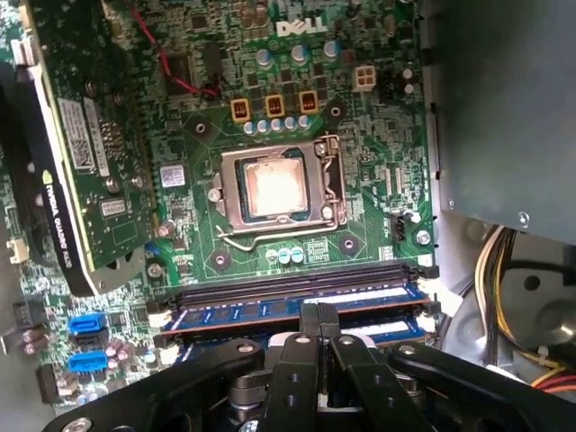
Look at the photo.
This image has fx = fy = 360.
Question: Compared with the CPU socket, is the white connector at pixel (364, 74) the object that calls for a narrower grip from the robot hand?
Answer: yes

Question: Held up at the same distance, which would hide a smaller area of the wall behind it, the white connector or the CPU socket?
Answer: the white connector

